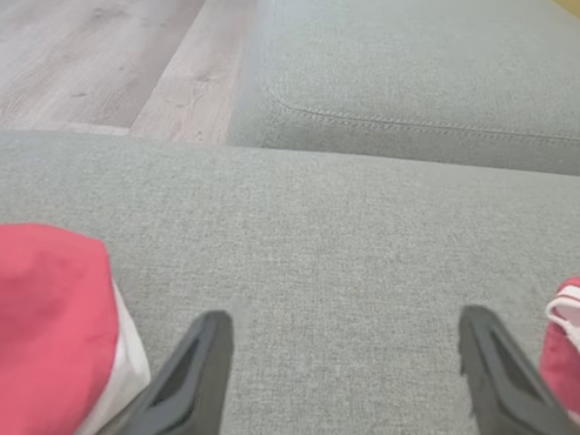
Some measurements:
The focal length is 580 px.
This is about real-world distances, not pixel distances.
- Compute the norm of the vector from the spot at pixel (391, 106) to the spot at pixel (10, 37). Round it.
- Just about 144 centimeters.
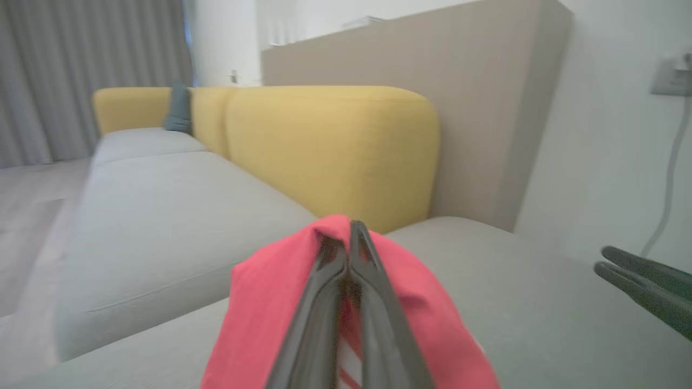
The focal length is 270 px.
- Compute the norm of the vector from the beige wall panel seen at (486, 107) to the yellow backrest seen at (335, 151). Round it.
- Just about 40 centimeters.
